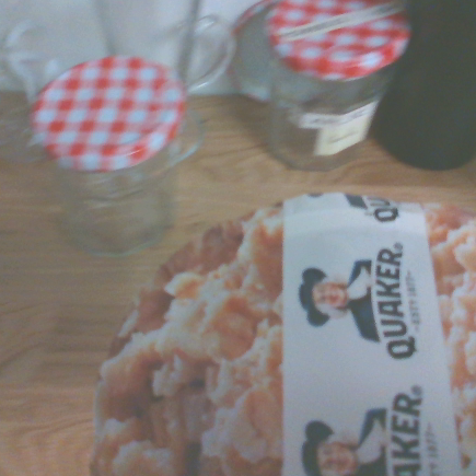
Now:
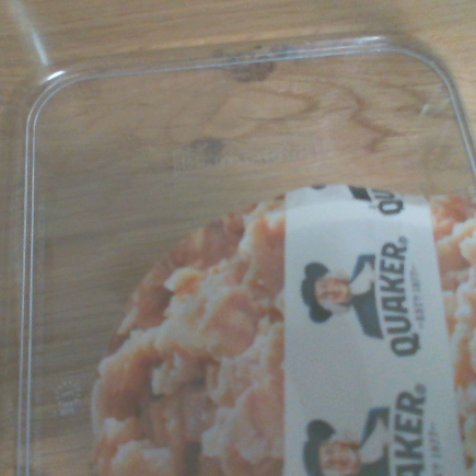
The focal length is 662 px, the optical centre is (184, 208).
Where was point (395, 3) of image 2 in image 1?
out of view
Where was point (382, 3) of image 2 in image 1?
out of view
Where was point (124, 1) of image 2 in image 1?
out of view
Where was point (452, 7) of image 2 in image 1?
out of view
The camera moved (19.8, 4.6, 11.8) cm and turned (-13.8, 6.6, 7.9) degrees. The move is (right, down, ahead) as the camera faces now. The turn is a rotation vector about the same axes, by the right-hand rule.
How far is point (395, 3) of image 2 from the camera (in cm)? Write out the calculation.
Same point in image 1: out of view, so can't triangulate
Estimated depth: about 24.5 cm
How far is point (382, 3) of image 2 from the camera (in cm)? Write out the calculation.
Same point in image 1: out of view, so can't triangulate
Estimated depth: about 24.6 cm
